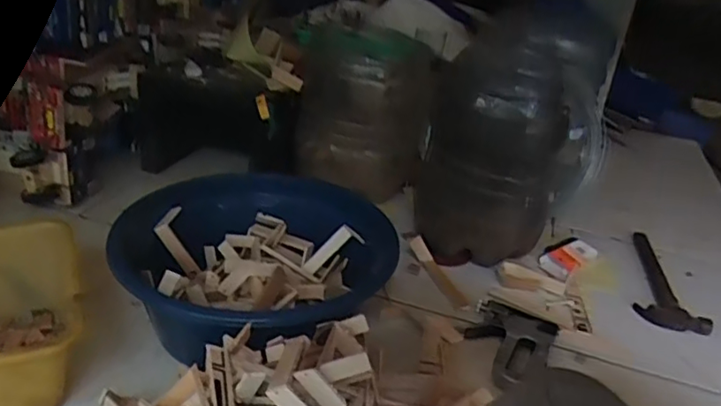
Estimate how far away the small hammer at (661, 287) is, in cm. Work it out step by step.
Edge pixels: (632, 234), (710, 334)
Physical size across the line of sight ≈ 22.0 cm
Apparent size = √((710 - 632)² + (334 - 234)²) = 127 px
Focal length ≈ 600 px
Depth = focal length · physical size / apparent size = 600 · 22.0 / 127 = 103.9 cm
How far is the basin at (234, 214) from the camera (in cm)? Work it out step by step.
Edge pixels: (126, 289), (389, 219)
Physical size across the line of sight ≈ 35.7 cm
Apparent size = √((389 - 126)² + (289 - 219)²) = 272 px
Depth = focal length · physical size / apparent size = 600 · 35.7 / 272 = 78.8 cm
